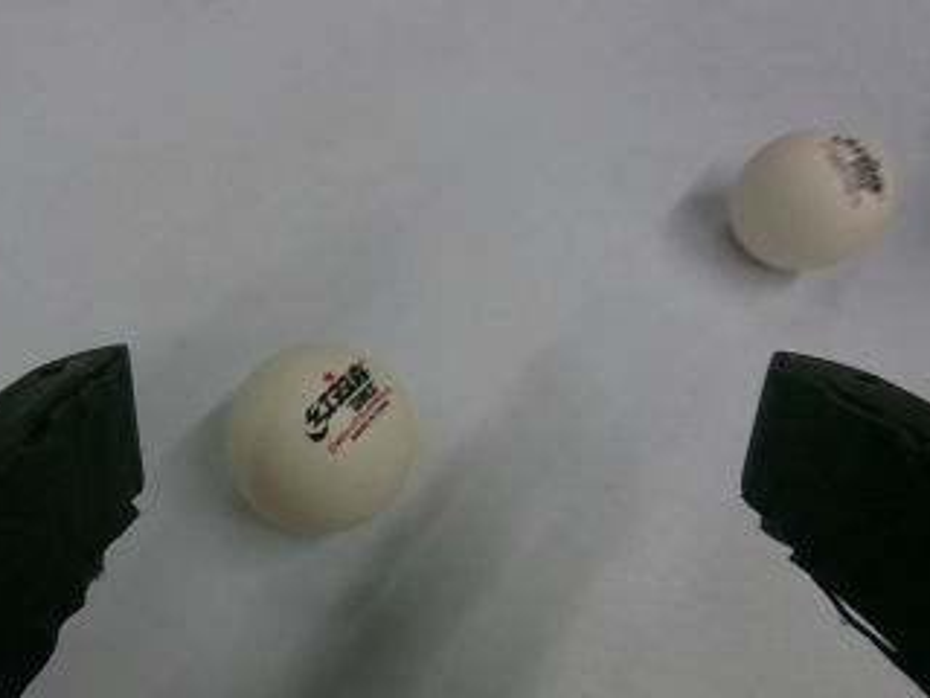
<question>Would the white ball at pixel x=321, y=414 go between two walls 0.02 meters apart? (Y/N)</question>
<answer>N.</answer>
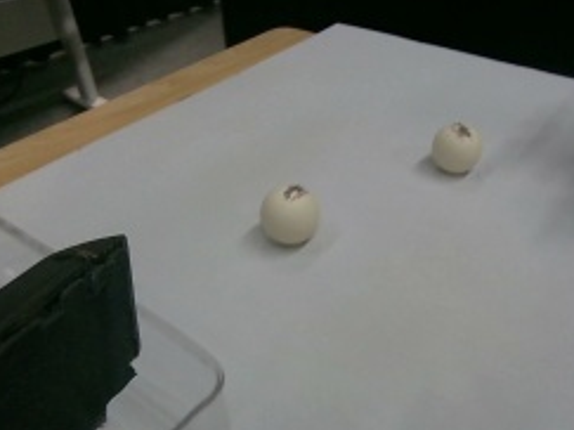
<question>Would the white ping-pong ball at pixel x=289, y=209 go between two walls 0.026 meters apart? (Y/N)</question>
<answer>N.</answer>
